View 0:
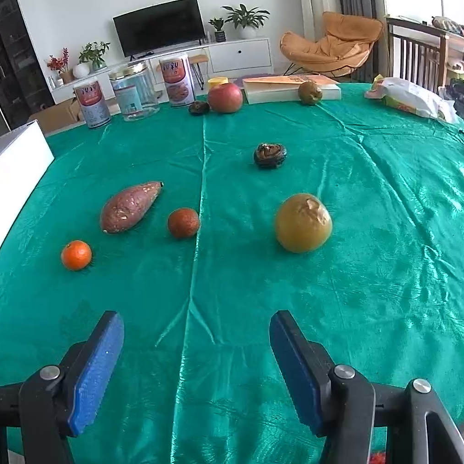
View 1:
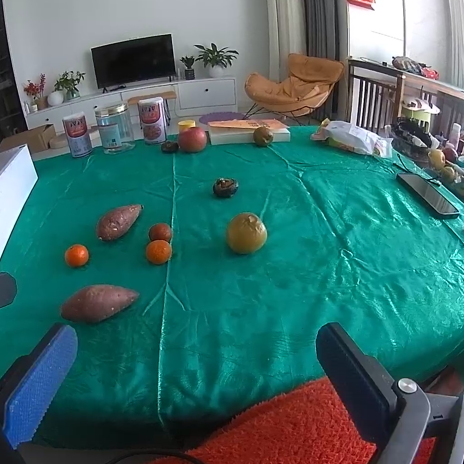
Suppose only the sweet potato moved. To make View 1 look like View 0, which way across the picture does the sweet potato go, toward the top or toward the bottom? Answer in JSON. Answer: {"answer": "toward the top"}
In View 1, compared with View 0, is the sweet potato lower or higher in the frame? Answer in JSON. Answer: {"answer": "lower"}
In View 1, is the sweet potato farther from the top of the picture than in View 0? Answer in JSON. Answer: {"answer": "yes"}
